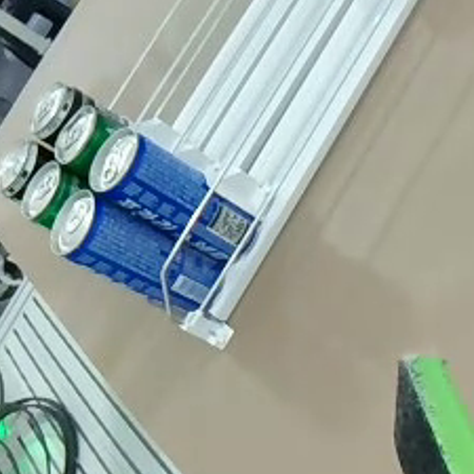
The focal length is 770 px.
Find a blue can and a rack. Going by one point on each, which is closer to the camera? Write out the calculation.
Blue can: at (140, 178), depth: about 53.1 cm
Rack: at (289, 15), depth: about 72.7 cm
Compare the depths: 53.1 < 72.7
Closer: blue can
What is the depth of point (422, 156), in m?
0.534
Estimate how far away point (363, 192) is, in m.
0.558
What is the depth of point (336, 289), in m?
0.535
